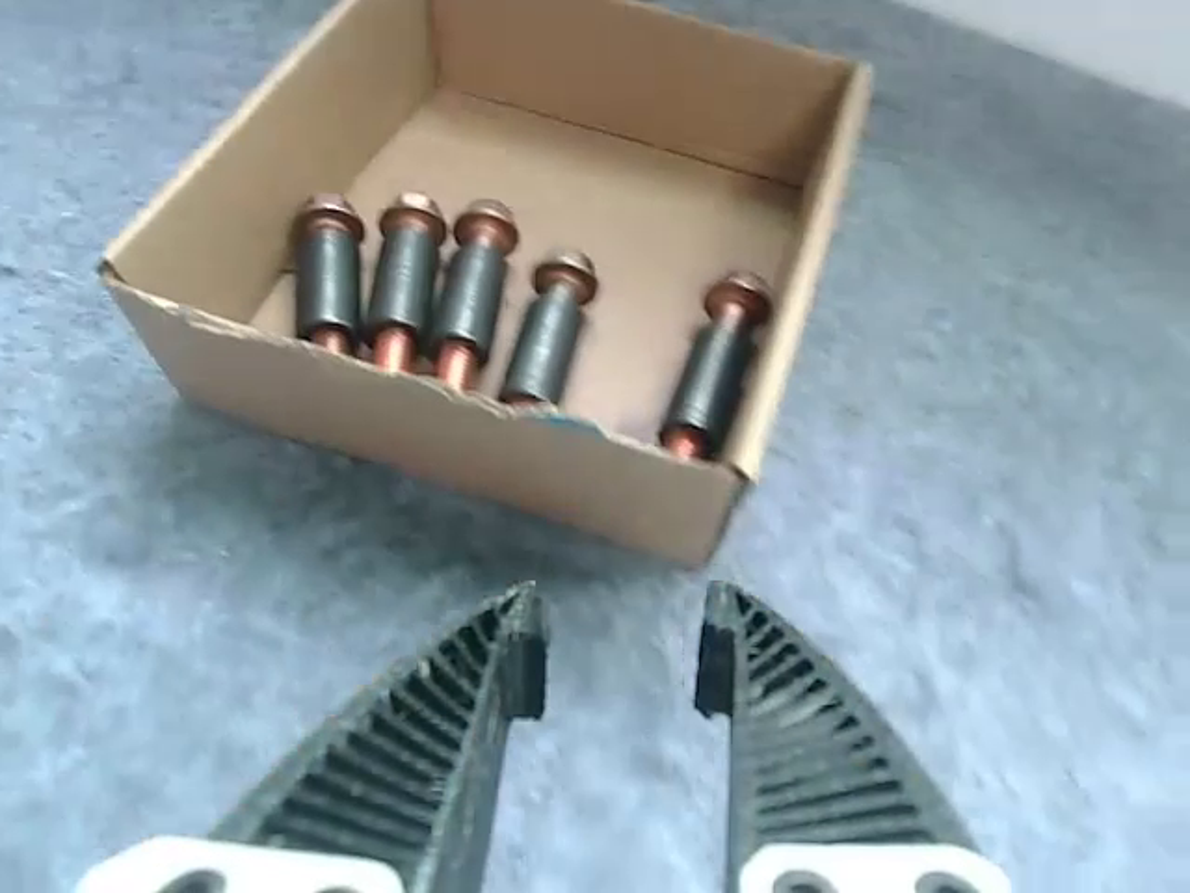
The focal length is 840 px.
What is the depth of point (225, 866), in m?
0.070
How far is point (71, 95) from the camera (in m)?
0.289
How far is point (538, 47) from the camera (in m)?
0.266
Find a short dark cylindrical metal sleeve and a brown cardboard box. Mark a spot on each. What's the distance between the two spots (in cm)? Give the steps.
Short dark cylindrical metal sleeve: at (540, 371), depth ≈ 22.4 cm
Brown cardboard box: at (675, 147), depth ≈ 28.6 cm
Offset across the image ≈ 9.1 cm
Depth offset = 28.6 - 22.4 = 6.2 cm
Total distance = √(offset across the image² + depth offset²) = √(9.1² + 6.2²) = 11.0 cm
